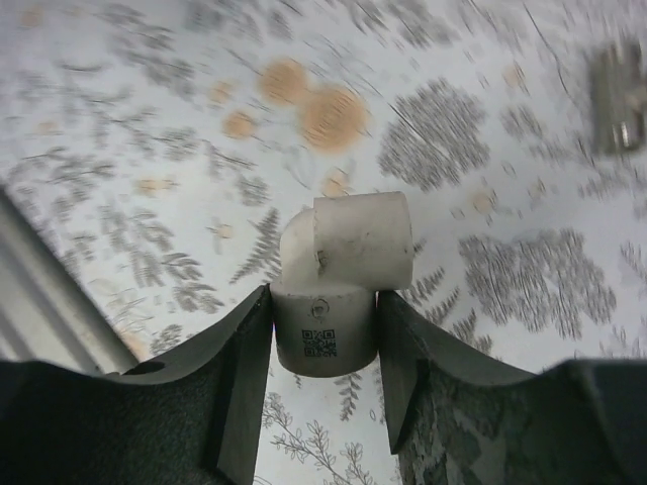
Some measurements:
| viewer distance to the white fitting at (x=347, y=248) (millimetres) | 121 |
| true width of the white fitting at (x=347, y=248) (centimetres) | 5 |
